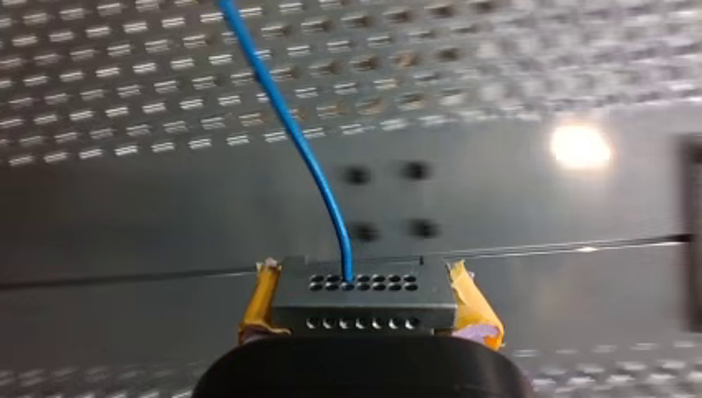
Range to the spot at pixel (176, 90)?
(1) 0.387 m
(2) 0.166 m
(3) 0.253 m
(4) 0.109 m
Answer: 3
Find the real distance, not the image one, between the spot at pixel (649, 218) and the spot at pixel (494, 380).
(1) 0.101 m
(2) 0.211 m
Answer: 2
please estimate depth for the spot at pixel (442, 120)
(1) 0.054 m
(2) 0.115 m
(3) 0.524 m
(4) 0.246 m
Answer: 4
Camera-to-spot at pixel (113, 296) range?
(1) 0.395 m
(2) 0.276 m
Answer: 2
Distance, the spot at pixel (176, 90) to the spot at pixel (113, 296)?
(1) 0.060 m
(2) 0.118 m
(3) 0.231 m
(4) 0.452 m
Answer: 2
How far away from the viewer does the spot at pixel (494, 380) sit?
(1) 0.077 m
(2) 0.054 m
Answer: 1
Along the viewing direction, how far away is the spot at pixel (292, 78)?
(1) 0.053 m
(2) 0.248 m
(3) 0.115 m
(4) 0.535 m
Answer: 2
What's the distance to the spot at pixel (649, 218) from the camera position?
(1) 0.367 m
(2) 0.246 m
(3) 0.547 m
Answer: 2
